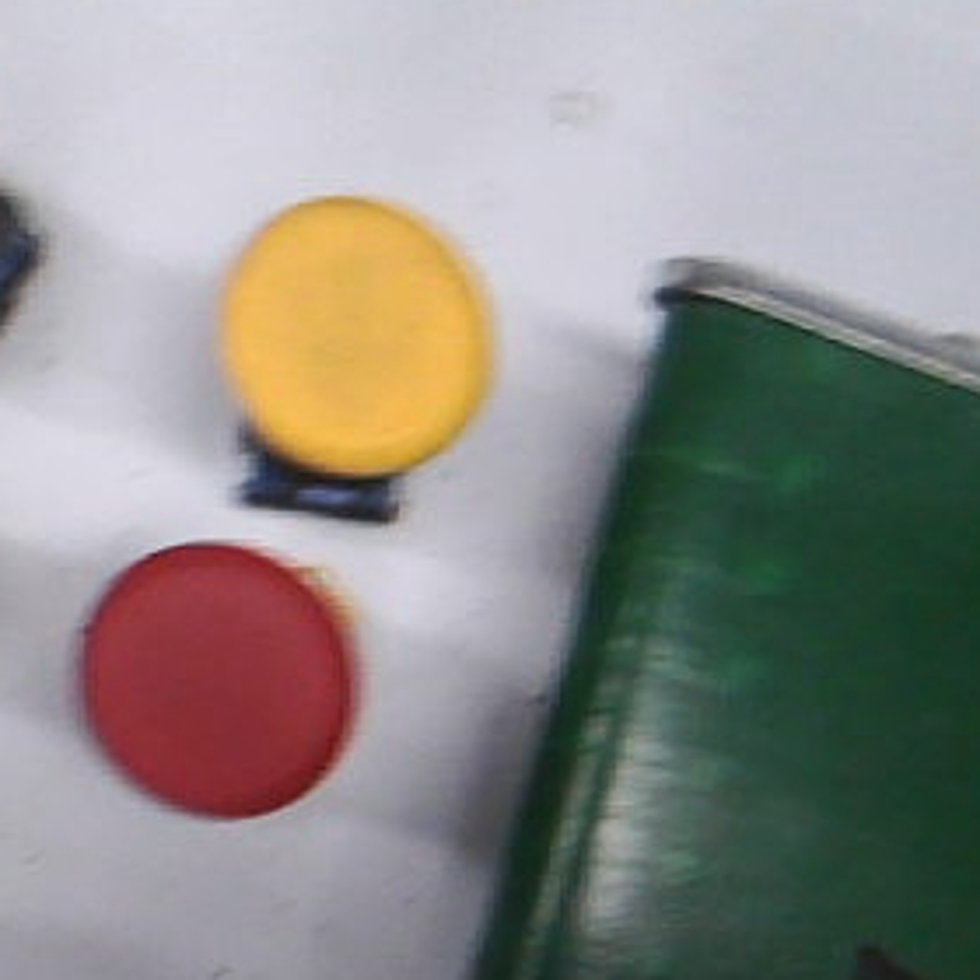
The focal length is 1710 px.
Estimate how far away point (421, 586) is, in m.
0.31
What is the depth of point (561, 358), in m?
0.31
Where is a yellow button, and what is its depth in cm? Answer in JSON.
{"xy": [358, 344], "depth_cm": 23.3}
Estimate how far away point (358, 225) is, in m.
0.23
